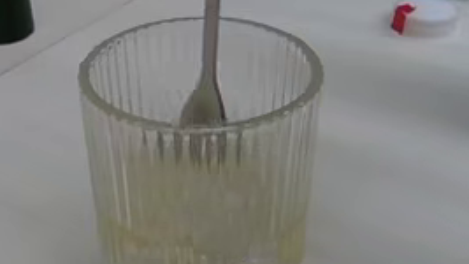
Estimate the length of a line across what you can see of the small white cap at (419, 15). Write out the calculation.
Actual span ≈ 3.9 cm
Opposite edges: (392, 15), (457, 15)
Span in the image = 457 − 392 = 65 px
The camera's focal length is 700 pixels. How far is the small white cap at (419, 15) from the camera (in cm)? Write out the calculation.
Distance from the camera = focal length × actual span / span in the image = 700 × 3.9 / 65 = 42.0 cm
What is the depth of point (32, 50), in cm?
41.6
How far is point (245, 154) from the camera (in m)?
0.181
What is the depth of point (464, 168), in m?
0.313
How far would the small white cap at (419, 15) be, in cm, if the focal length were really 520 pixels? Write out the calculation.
Distance from the camera = focal length × actual span / span in the image = 520 × 3.9 / 65 = 31.2 cm
